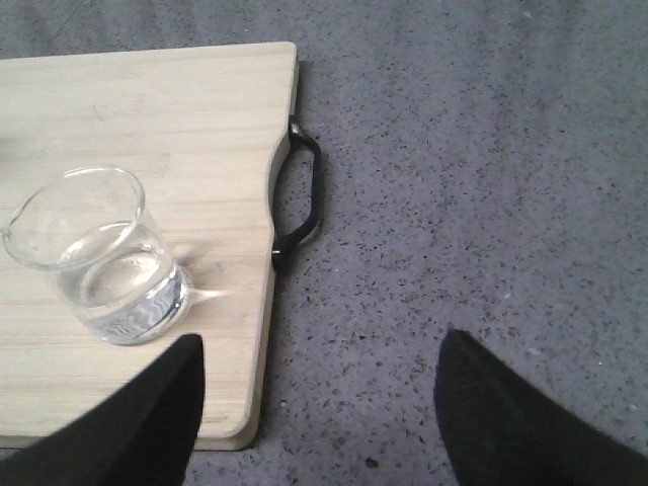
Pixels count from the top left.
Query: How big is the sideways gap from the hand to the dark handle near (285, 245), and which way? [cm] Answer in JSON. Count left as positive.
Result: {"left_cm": 2.0}
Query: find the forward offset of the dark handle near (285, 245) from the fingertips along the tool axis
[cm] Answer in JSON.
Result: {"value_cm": 13.0}
